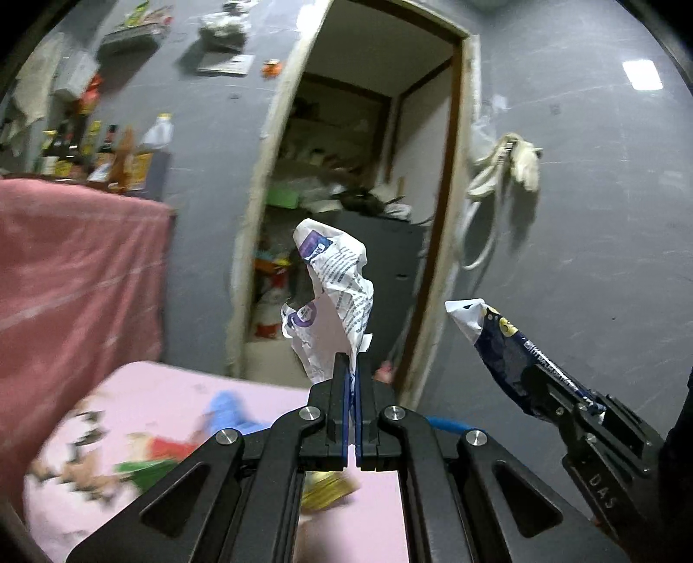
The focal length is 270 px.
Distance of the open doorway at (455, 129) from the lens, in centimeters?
Around 91.4 cm.
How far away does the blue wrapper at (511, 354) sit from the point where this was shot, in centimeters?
14.9 cm, roughly.
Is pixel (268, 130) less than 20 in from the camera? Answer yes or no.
No
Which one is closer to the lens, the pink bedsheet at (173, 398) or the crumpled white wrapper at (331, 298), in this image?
the crumpled white wrapper
